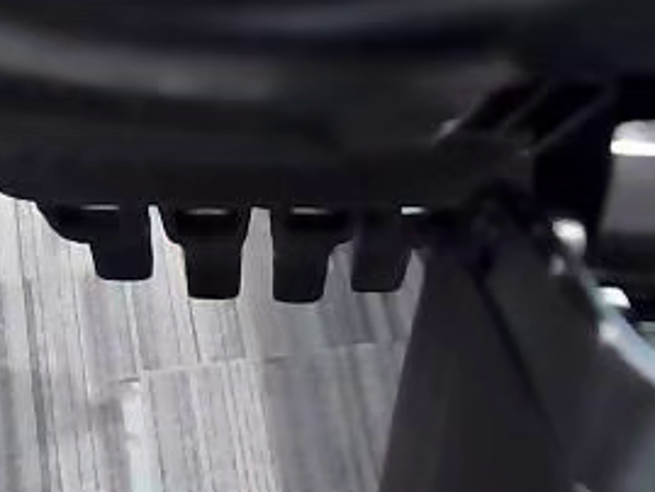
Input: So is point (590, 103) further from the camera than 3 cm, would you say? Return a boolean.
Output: true
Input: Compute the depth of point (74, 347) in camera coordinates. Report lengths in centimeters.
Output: approx. 61.4 cm
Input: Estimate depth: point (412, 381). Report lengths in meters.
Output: approx. 0.072 m
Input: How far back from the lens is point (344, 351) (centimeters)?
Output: approx. 68.4 cm
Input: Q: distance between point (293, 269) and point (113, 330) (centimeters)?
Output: approx. 54.9 cm
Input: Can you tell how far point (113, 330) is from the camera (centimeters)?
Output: approx. 63.1 cm
